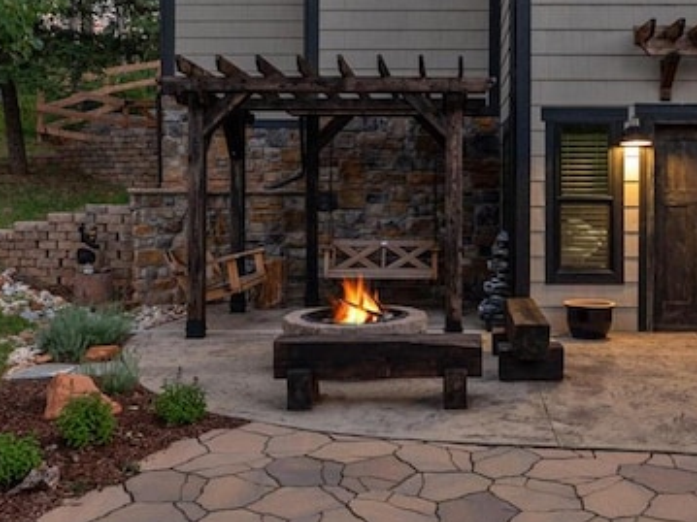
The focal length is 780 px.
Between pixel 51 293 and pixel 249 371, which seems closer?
pixel 249 371

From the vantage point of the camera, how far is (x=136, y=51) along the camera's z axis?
15743 mm

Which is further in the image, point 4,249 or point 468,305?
point 4,249

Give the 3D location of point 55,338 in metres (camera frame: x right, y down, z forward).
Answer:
(-2.53, 0.66, 7.23)

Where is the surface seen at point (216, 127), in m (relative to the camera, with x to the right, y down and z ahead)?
(-1.29, -1.33, 7.85)

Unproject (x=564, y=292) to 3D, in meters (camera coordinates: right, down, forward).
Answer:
(2.14, 0.31, 7.61)

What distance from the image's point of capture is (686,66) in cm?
726

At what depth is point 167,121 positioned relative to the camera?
1178 centimetres

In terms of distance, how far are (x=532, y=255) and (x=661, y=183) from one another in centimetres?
149

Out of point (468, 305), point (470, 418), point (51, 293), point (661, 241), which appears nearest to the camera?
point (470, 418)

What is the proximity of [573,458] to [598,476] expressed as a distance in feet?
0.88

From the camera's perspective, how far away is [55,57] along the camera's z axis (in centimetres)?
1494

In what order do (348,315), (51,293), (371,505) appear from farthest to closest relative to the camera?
(51,293), (348,315), (371,505)

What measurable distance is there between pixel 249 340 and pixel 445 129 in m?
2.82

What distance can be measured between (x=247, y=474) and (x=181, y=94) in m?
4.51

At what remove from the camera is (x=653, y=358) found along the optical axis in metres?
6.57

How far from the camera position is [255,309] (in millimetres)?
9909

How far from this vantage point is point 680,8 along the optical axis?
23.7 feet

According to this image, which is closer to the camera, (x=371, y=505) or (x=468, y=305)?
(x=371, y=505)

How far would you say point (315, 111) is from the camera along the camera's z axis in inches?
339

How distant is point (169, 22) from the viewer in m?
11.1

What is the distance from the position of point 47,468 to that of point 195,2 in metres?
8.23

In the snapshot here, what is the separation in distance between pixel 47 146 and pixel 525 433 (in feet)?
49.6
